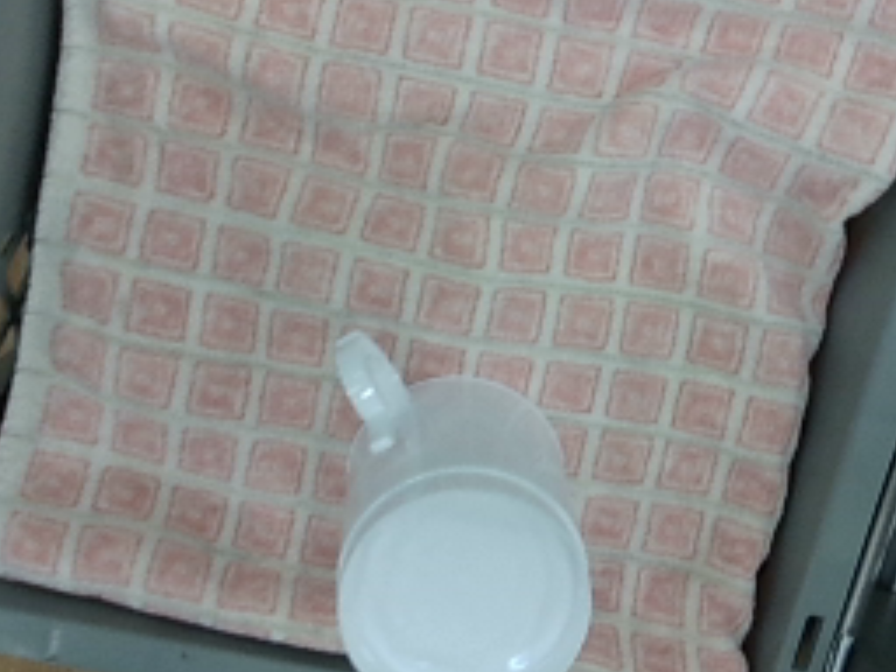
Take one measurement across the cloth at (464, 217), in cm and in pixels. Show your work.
Actual span ≈ 25.1 cm
Endpoints: (52, 147), (831, 281)
Apparent span = √((831 - 52)² + (281 - 147)²) = 790 px
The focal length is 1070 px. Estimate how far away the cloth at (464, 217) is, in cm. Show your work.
Depth = focal length · actual span / apparent span = 1070 · 25.1 / 790 = 34.0 cm
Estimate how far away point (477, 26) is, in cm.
32.7
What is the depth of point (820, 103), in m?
0.33
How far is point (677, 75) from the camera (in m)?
0.33
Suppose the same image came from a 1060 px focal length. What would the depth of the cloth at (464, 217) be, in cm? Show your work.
Depth = focal length · actual span / apparent span = 1060 · 25.1 / 790 = 33.7 cm
